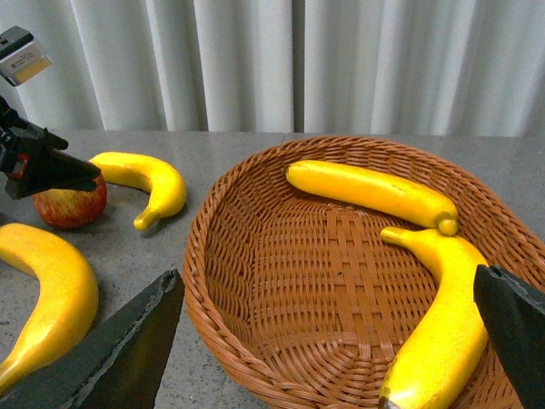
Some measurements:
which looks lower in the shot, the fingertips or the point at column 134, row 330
the point at column 134, row 330
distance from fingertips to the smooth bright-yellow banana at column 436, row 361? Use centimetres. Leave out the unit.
13.9
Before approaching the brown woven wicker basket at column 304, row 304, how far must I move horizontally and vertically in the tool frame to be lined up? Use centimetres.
right by 0.4, down by 14.8
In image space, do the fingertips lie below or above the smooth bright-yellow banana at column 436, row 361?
above
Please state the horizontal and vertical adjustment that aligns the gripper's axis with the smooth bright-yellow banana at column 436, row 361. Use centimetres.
right by 7.3, down by 10.7
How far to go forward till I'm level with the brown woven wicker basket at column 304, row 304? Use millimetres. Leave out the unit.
128
